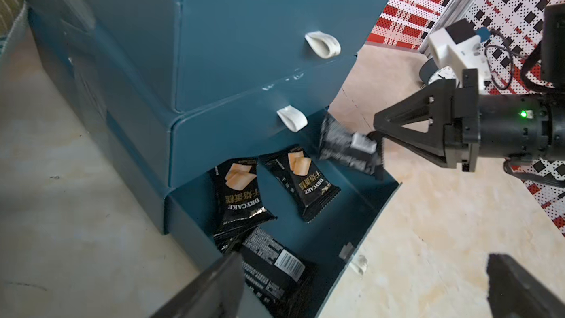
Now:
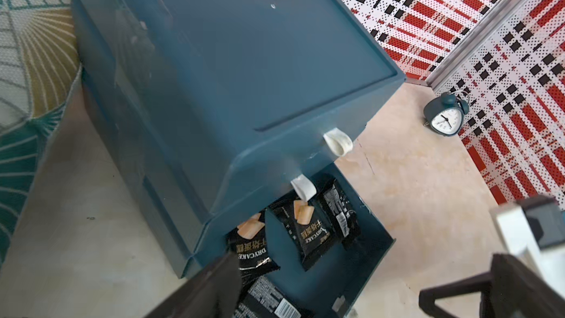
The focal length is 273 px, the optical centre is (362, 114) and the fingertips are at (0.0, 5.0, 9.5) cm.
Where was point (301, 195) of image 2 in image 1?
[291, 126]
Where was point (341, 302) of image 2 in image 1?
[348, 249]
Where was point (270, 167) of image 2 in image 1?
[243, 62]
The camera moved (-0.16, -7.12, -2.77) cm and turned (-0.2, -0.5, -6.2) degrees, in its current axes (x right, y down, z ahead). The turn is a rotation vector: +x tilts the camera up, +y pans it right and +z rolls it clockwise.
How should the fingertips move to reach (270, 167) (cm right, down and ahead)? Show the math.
Match in image 1: (243, 62)
Lens distortion: small
Corrected for the turn = (243, 62) rotated by (0.2, 0.5, 6.2) degrees = (252, 49)
Disparity in y = 49 - 167 = -118 px
Pixels from centre = 49 - 114 = -65 px
Depth = (focal length * move down - pixels from centre * move ahead) / disparity = (273 * (-7.12) - (-65) * (-2.77)) / (-118) = (-1943.76 - 180.05) / (-118) = -2123.81 / (-118) = 18.0 cm
Right of the camera: about -6.1 cm
Down from the camera: about 3.3 cm
Offset = (right, down, depth) - fingertips = (-6.1, 3.3, 18.0) - (0.0, 5.0, 9.5) = (-6.1, -1.7, 8.5) cm
Would closing now pinch that exact spot? no
